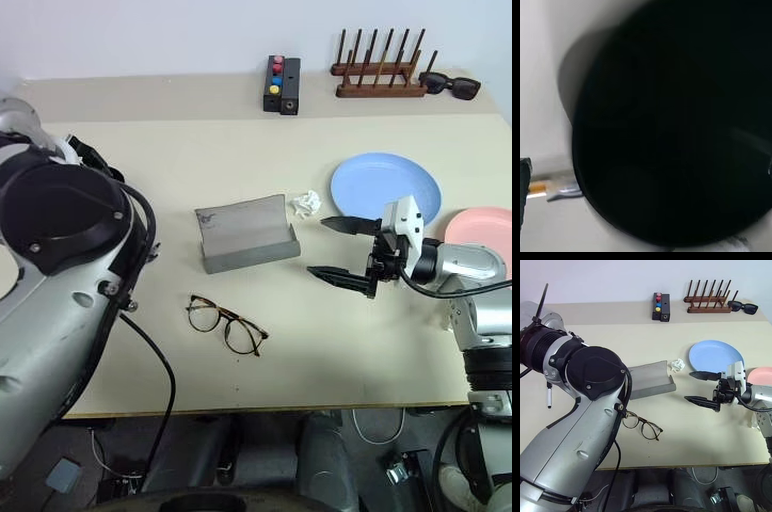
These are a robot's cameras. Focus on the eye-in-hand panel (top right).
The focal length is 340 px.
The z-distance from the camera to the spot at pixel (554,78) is 19.1 cm.
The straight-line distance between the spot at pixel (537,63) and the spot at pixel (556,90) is 1.8 cm.
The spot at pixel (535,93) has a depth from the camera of 18.9 cm.
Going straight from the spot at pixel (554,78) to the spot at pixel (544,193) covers 6.9 cm.
